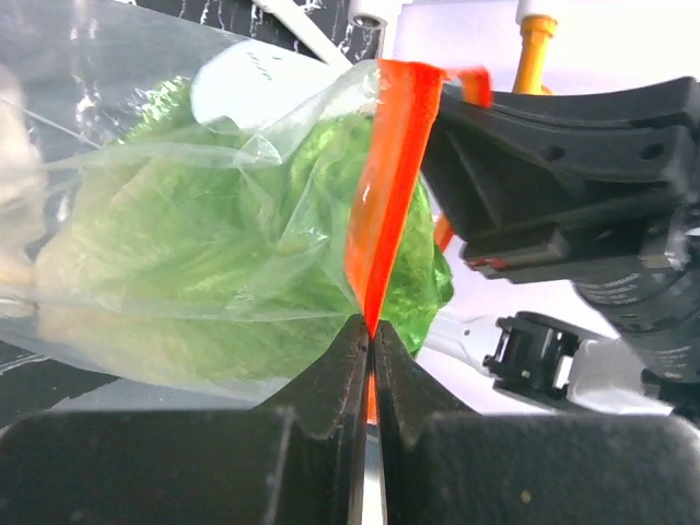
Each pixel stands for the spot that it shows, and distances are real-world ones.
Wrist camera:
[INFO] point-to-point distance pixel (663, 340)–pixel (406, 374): 6.9 inches
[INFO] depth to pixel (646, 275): 6.9 inches
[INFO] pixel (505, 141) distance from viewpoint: 7.0 inches
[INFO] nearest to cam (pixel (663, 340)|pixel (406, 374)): pixel (406, 374)
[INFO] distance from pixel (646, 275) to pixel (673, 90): 2.7 inches
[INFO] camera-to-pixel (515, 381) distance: 19.1 inches
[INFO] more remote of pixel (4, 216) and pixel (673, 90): pixel (4, 216)
